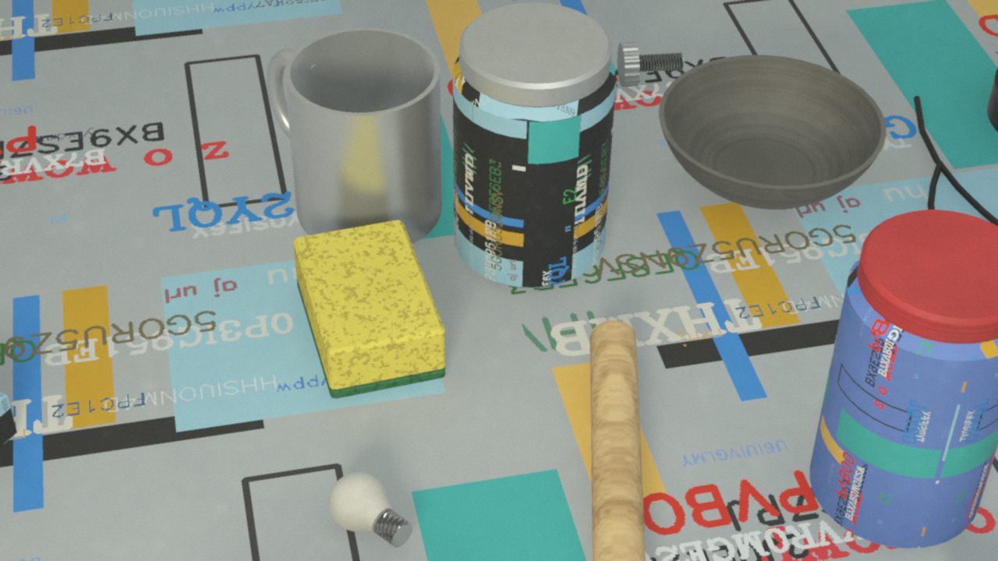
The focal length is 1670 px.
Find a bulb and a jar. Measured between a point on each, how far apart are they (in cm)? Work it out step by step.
Bulb: at (366, 509), depth ≈ 79.6 cm
Jar: at (913, 382), depth ≈ 73.3 cm
Gap across the image ≈ 25.3 cm
Depth gap = 79.6 - 73.3 = 6.3 cm
Distance = √(gap across the image² + depth gap²) = √(25.3² + 6.3²) = 26.1 cm
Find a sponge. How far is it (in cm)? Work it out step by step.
Pixel: (369, 308)
Edge pixels: (307, 320), (431, 295)
Size in pixels = √((431 - 307)² + (320 - 295)²) = 126 px
Real size ≈ 6.8 cm
Depth = focal length × real size / size in pixels = 1670 × 6.8 / 126 = 90.1 cm
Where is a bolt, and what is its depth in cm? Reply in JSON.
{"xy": [642, 63], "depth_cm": 108.9}
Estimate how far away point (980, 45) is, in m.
1.140
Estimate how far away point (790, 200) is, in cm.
96.4
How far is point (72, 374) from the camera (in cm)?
89.3
